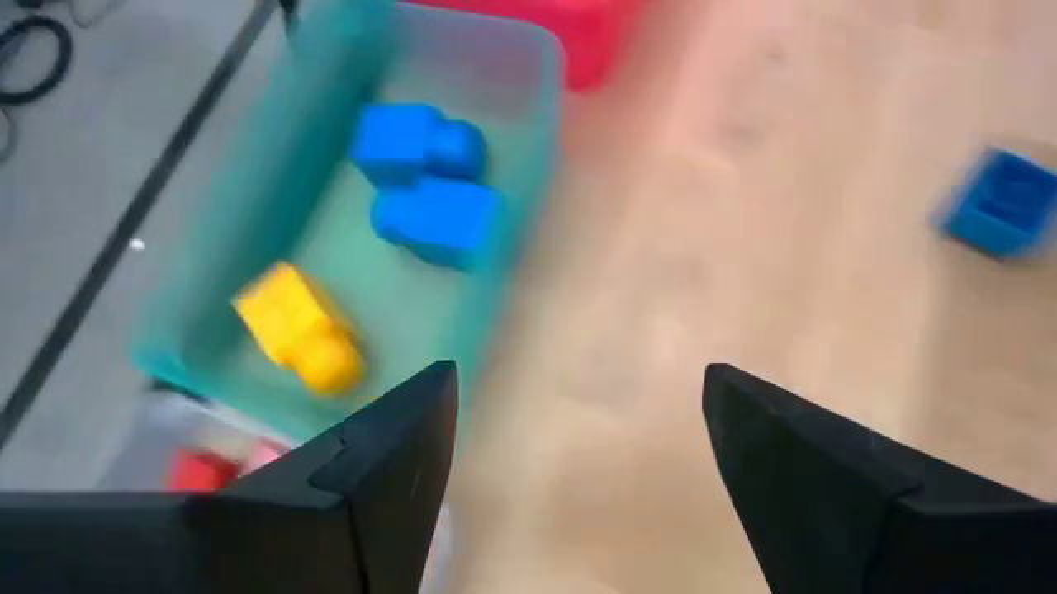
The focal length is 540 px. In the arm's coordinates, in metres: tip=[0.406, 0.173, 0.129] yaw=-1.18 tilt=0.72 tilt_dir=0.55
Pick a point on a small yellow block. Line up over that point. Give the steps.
Small yellow block: at (303, 332)
Where the gripper would land: (601, 452)
Gap right in the image ≈ -0.125 m
Gap up in the image ≈ 0.049 m
Image right, in the arm's axes = (cos(yaw), sin(yaw)) = (cos(-1.18), sin(-1.18)) = (0.381, -0.925)
Image up, in the arm's axes = (-sin(yaw), cos(yaw)) = (0.925, 0.381)
Move = gap right × image right + gap up × image up = -0.125 × (0.381, -0.925) + 0.049 × (0.925, 0.381) = (-0.002, 0.134) m
New position = tip + move = (0.406, 0.173) + (-0.002, 0.134) = (0.404, 0.307) m
Length of the move = √((-0.002)² + 0.134²) = 0.134 m
Lined up already (within 0.02 m)? 0.134 ≥ 0.02, so no
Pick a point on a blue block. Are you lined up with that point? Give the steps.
Blue block: at (1000, 213)
Where the gripper would land: (601, 452)
Gap right in the image ≈ 0.165 m
Gap up in the image ≈ 0.088 m
Image right, in the arm's axes = (cos(yaw), sin(yaw)) = (cos(-1.18), sin(-1.18)) = (0.381, -0.925)
Image up, in the arm's axes = (-sin(yaw), cos(yaw)) = (0.925, 0.381)
Move = gap right × image right + gap up × image up = 0.165 × (0.381, -0.925) + 0.088 × (0.925, 0.381) = (0.144, -0.119) m
New position = tip + move = (0.406, 0.173) + (0.144, -0.119) = (0.550, 0.054) m
Length of the move = √(0.144² + (-0.119)²) = 0.187 m
Lined up (within 0.02 m)? 0.187 ≥ 0.02, so no
